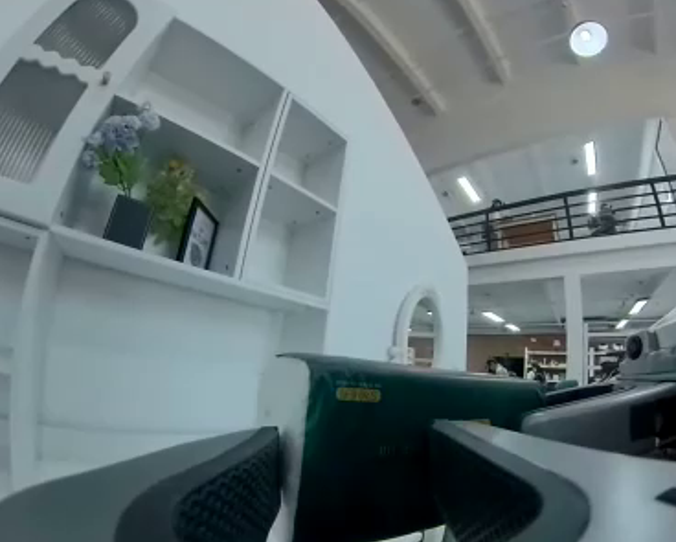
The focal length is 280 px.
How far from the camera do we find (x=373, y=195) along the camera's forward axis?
5.112 feet

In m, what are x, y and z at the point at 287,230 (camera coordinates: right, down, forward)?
(-0.191, -0.154, 1.042)

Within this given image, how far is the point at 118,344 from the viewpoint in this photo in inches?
23.70

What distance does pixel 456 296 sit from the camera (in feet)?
7.408

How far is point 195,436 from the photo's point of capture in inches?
27.00

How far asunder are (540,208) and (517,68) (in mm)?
2778

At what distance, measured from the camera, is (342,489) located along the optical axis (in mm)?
78

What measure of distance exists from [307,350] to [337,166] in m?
0.662

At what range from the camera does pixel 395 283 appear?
1.567 meters

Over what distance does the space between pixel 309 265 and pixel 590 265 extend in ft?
13.769

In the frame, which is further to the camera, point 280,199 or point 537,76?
point 537,76

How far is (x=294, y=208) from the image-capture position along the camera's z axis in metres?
0.904

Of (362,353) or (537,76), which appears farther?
(537,76)

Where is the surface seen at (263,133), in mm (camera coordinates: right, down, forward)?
(-227, -422, 797)

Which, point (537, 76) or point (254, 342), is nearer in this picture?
point (254, 342)

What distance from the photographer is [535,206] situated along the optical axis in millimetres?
4126

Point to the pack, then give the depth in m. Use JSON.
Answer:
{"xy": [371, 445], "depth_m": 0.083}

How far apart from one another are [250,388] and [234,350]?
143 mm
